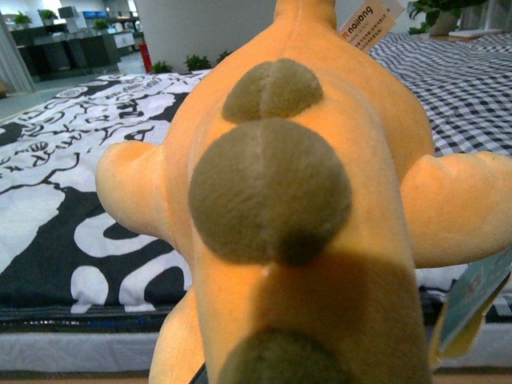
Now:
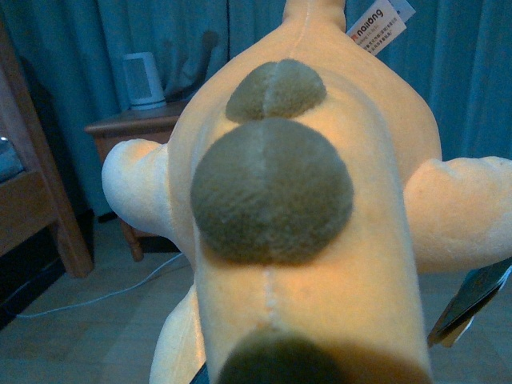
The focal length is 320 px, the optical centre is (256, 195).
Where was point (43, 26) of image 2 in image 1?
out of view
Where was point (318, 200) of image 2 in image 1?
moved
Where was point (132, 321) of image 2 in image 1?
hidden
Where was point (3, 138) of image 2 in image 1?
out of view
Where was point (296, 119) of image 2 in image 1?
moved
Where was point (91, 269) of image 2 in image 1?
hidden
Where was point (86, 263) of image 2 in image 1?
hidden
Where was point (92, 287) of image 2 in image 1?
hidden
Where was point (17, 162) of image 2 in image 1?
out of view
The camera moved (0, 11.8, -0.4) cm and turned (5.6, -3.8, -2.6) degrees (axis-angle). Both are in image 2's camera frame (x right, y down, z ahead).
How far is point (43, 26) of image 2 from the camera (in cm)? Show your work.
In image 1: out of view, so can't triangulate
Depth ~ 103.1 cm
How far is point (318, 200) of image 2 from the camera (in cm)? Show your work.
In image 1: it moved, so can't triangulate
Depth ~ 5.5 cm
